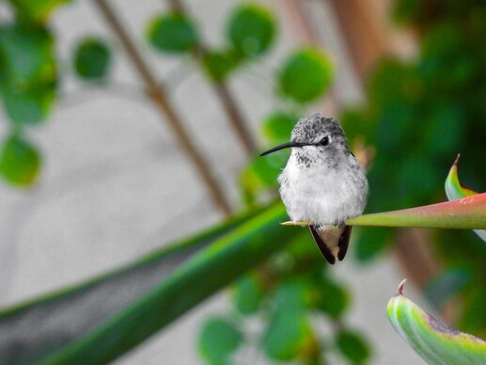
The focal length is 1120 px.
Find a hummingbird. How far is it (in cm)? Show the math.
Location: (321, 183)
Edges: (310, 118), (335, 261)
Size in pixels = √((335 - 310)² + (261 - 118)²) = 145 px
Real size ≈ 6.3 cm
Depth = focal length · real size / size in pixels = 1120 · 6.3 / 145 = 48.7 cm
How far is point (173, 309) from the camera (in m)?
0.669
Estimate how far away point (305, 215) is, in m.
0.502
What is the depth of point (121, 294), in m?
0.700
